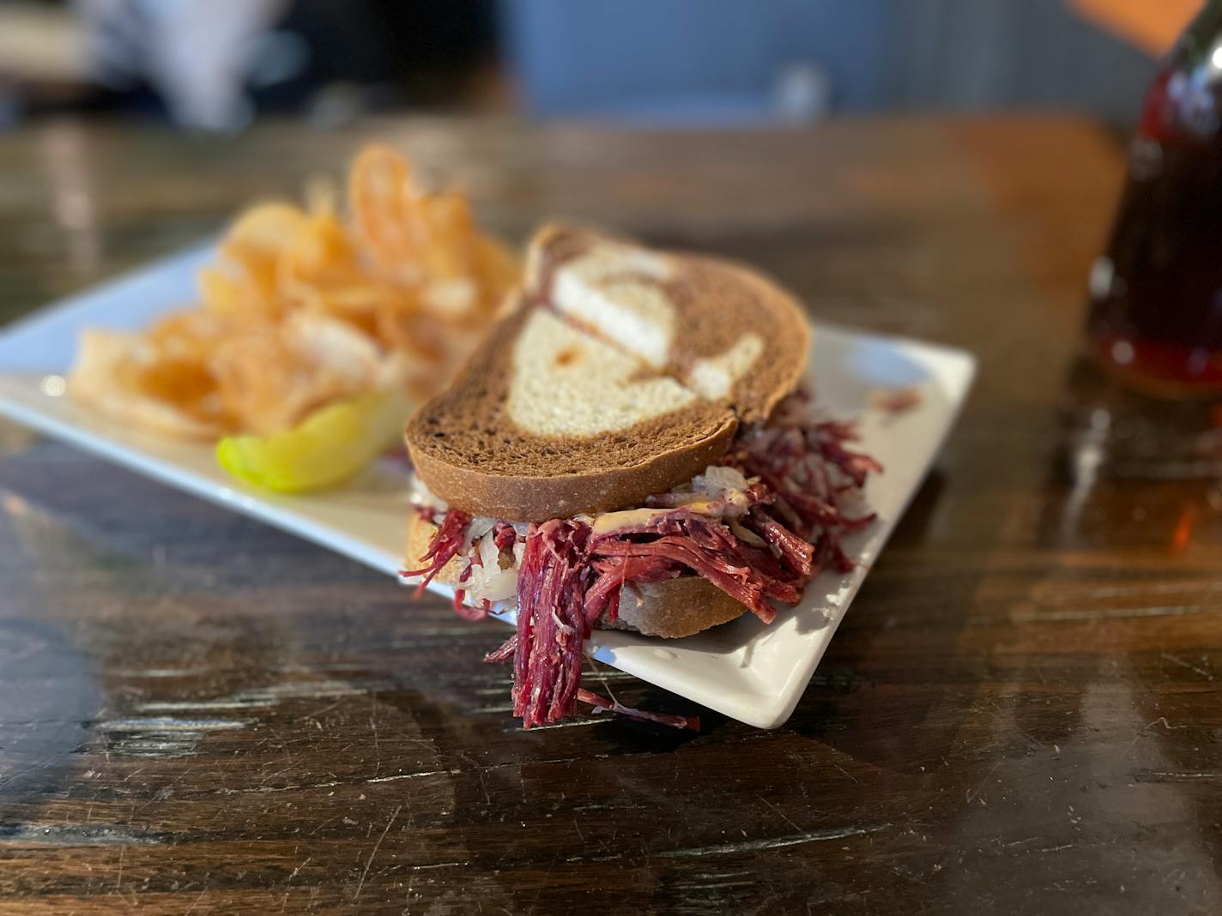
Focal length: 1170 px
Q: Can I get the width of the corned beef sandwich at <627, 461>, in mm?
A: About 137 mm, judging by the image.
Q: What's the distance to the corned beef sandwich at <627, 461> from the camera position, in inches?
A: Maybe 13.5 in.
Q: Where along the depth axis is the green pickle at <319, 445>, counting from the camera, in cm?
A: Estimated at 38.7 cm.
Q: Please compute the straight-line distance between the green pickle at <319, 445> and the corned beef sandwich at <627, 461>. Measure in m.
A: Looks like 0.110 m.
